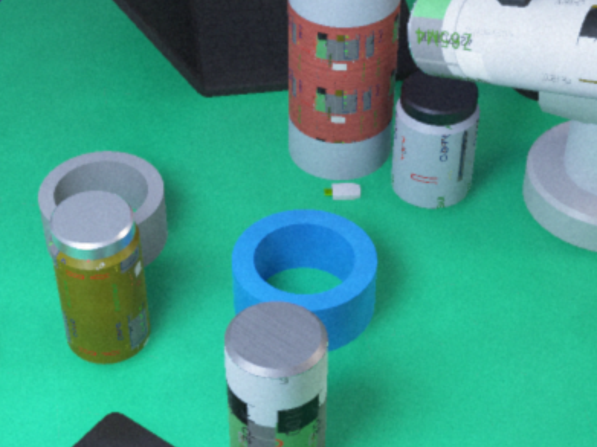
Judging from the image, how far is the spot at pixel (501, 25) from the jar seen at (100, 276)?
Close to 0.359m.
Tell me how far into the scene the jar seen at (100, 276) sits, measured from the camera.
Looks like 0.923m.
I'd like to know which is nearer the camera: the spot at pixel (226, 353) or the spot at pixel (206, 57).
The spot at pixel (226, 353) is closest.
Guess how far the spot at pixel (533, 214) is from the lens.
1.104m, roughly.
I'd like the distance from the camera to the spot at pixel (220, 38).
It's about 1.273m away.
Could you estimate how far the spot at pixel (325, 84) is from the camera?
Close to 1.078m.
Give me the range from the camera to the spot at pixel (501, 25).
Depth: 0.693m.
